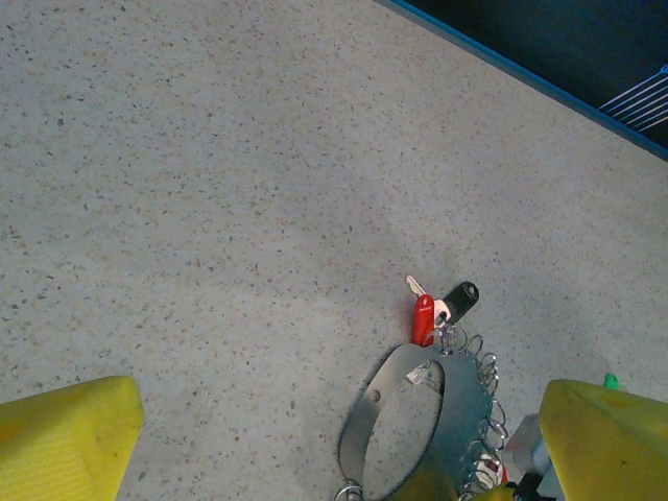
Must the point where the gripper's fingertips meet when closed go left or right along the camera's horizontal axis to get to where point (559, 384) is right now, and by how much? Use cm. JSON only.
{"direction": "right", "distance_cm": 4.7}

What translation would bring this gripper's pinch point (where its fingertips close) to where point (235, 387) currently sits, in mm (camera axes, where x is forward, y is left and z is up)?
(165, 64, -53)

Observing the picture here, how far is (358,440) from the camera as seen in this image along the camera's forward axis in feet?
0.94

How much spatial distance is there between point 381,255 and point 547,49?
40.8cm

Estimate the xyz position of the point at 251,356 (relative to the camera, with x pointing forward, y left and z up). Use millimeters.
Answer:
(268, 55, -70)

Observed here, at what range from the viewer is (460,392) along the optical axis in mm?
338

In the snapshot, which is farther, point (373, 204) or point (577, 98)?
point (577, 98)

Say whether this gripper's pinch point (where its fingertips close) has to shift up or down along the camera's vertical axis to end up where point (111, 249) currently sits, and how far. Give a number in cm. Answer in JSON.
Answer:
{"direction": "up", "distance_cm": 3.4}

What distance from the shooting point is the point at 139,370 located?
23.6 cm

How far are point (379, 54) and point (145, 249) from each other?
0.30m

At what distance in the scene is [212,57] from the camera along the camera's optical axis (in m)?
0.32

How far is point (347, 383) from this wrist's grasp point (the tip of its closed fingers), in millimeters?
211

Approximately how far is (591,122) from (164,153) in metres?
0.59

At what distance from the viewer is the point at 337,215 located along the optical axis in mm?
331

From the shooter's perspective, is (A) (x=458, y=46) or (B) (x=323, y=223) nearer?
(B) (x=323, y=223)

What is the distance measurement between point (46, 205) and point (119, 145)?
0.06m

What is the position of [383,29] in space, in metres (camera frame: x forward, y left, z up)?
(0.425, -0.052, 0.232)

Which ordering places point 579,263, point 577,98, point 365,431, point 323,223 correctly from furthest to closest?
1. point 577,98
2. point 579,263
3. point 323,223
4. point 365,431

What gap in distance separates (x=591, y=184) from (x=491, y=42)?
23.0cm

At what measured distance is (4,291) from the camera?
0.709ft

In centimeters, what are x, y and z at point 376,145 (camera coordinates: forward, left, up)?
(37.3, -3.9, 9.6)

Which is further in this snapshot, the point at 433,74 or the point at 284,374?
the point at 433,74

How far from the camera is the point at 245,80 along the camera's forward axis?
0.33 meters

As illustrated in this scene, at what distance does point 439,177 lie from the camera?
40.0 centimetres

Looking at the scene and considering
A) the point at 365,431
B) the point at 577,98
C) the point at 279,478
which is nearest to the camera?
the point at 279,478

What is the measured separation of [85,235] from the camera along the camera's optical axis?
24.2 cm

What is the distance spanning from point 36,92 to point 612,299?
59.3cm
